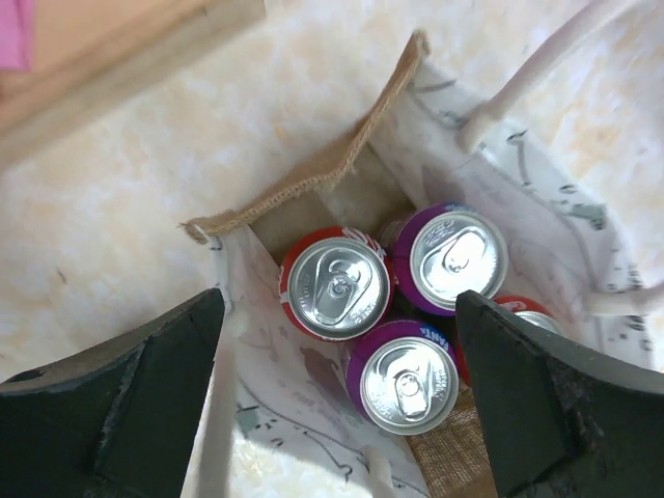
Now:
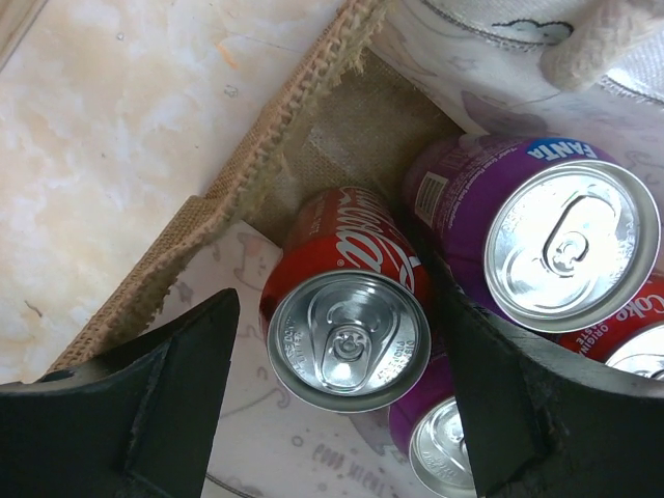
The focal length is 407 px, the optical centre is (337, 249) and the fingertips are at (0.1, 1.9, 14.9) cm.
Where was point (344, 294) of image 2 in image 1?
[343, 255]
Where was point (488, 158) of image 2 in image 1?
[422, 210]
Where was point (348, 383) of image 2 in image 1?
[331, 316]
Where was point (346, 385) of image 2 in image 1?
[329, 317]
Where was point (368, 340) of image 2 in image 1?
[351, 287]
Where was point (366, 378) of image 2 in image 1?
[343, 315]
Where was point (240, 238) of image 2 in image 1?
[255, 245]
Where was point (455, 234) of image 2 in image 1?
[398, 245]
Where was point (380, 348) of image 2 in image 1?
[357, 295]
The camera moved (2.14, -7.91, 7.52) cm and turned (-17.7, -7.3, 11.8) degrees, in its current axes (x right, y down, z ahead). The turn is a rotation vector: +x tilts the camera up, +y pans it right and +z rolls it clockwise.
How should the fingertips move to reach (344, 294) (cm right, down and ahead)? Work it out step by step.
Same point in image 1: (343, 255)
Lens distortion: small
Corrected for the turn = (343, 255) rotated by (17.7, 7.3, -11.8) degrees = (384, 119)
Parallax in y = 119 − 294 = -175 px
Pixels from centre = 119 − 249 = -130 px
Depth = (focal length × move down − pixels from centre × move ahead) / parallax = (407 × (-7.91) − (-130) × 7.52) / (-175) = (-3219.37 − (-977.6)) / (-175) = -2241.77 / (-175) = 12.8 cm
Right of the camera = (x − centre x) × depth / focal length = (344 − 337) × 12.8 / 407 = 0.2 cm
Down from the camera = (y − centre y) × depth / focal length = (294 − 249) × 12.8 / 407 = 1.4 cm
From the fingertips = (right, down, depth) − fingertips = (0.2, 1.4, 12.8) − (0.1, 1.9, 14.9) = (0.1, -0.5, -2.1) cm
Between the fingers? no
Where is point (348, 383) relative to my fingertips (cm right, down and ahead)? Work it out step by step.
Same point in image 1: (331, 316)
Lens distortion: small
Corrected for the turn = (331, 316) rotated by (17.7, 7.3, -11.8) degrees = (384, 184)
Parallax in y = 184 − 383 = -199 px
Pixels from centre = 184 − 249 = -65 px
Depth = (focal length × move down − pixels from centre × move ahead) / parallax = (407 × (-7.91) − (-65) × 7.52) / (-199) = (-3219.37 − (-488.8)) / (-199) = -2730.57 / (-199) = 13.7 cm
Right of the camera = (x − centre x) × depth / focal length = (348 − 337) × 13.7 / 407 = 0.4 cm
Down from the camera = (y − centre y) × depth / focal length = (383 − 249) × 13.7 / 407 = 4.5 cm
From the fingertips = (right, down, depth) − fingertips = (0.4, 4.5, 13.7) − (0.1, 1.9, 14.9) = (0.3, 2.6, -1.2) cm
Between the fingers? maybe
